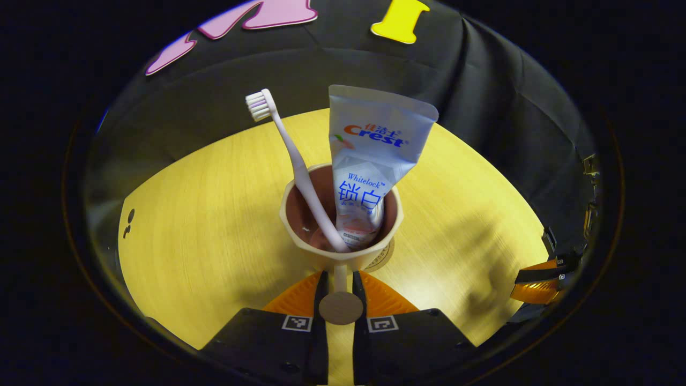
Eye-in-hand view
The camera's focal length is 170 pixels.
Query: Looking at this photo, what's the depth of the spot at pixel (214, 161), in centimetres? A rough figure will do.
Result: About 30 cm from the camera.
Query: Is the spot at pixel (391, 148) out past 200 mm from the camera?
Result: nope
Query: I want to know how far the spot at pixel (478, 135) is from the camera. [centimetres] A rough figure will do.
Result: Maybe 53 cm.
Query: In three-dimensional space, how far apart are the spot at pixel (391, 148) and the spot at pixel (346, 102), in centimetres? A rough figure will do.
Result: It comes to 3 cm.
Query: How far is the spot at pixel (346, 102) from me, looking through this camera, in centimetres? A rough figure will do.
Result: Close to 6 cm.
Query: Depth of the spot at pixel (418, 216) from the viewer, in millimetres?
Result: Roughly 236 mm.
